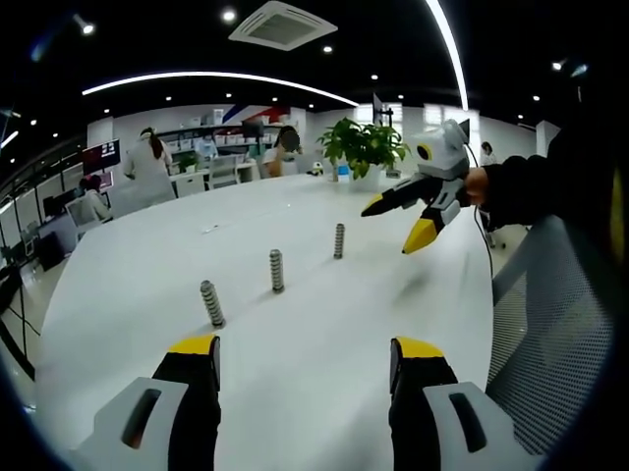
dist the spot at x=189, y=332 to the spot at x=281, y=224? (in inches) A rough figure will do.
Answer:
14
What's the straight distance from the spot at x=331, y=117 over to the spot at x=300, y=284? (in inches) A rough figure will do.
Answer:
283
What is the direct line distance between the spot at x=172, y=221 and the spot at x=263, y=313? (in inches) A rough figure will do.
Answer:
21
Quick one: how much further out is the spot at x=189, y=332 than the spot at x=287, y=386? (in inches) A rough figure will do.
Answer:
2
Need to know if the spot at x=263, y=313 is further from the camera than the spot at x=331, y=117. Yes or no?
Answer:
No.
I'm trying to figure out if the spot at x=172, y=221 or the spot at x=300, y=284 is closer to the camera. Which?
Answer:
spot at x=300, y=284
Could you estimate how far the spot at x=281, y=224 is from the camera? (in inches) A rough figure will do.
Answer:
20
